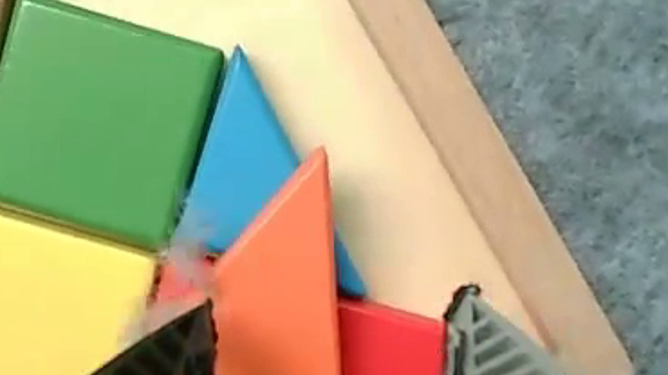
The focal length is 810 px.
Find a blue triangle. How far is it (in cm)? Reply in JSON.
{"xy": [246, 163], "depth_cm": 13.8}
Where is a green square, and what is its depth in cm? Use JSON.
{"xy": [96, 121], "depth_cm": 13.7}
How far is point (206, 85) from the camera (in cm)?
13.7
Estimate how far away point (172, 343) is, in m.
0.119
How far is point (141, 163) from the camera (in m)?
0.138
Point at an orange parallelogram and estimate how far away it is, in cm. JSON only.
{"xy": [271, 354], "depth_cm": 13.3}
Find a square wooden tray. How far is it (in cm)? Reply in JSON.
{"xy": [443, 83], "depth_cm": 13.7}
